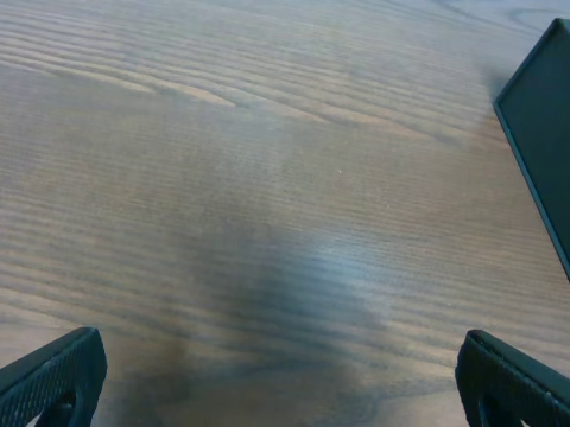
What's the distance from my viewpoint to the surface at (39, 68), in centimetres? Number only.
29
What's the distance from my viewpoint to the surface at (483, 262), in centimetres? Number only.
25
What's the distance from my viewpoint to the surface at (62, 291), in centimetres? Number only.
20
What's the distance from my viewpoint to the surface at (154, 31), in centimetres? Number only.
34
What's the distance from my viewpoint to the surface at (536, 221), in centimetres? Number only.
27
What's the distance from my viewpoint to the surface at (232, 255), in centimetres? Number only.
22
